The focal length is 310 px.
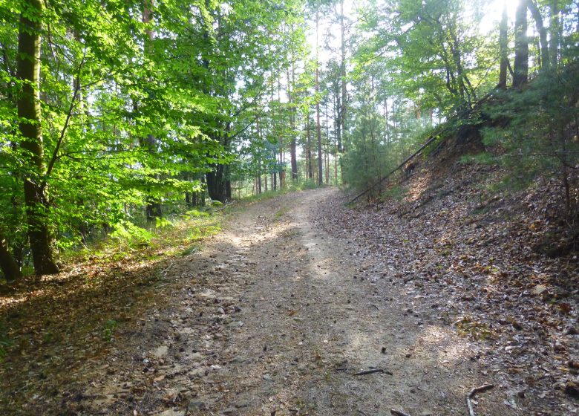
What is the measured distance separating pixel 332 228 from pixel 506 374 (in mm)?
9274

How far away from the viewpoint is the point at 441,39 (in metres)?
11.3

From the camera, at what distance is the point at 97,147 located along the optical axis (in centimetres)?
649

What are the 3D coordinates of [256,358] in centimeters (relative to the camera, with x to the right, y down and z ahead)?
(-44, 202, 416)

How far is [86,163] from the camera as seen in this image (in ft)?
20.2

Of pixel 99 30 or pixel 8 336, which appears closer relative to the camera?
pixel 8 336

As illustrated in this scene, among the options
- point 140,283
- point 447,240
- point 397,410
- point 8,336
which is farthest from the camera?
point 447,240

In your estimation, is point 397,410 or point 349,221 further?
point 349,221

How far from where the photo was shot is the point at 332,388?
11.3 ft

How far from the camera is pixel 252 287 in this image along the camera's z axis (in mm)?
6789

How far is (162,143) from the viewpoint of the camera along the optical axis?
678 cm

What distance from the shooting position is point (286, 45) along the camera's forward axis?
44.0 ft

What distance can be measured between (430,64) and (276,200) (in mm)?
14180

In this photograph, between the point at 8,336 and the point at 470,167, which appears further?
the point at 470,167

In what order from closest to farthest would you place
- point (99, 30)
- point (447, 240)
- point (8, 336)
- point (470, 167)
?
point (8, 336) → point (99, 30) → point (447, 240) → point (470, 167)

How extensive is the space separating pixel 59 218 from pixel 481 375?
7298mm

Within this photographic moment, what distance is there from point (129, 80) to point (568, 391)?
778cm

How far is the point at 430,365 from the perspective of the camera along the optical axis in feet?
12.3

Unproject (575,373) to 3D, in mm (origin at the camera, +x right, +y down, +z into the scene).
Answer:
(3047, 1759, 3303)

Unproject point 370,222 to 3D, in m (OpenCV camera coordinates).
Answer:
(3.26, 0.59, 12.54)

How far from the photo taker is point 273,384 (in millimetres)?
3611

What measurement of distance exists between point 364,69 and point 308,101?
20.4 ft

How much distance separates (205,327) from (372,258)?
4.93 meters
